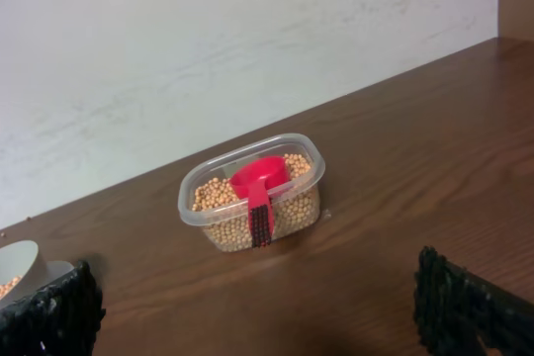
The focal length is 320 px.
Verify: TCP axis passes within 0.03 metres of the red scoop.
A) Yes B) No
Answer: B
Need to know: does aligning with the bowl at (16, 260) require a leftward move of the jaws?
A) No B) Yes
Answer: B
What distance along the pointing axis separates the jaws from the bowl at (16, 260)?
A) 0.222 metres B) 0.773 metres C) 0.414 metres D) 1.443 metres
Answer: A
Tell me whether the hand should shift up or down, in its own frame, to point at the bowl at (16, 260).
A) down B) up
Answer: A
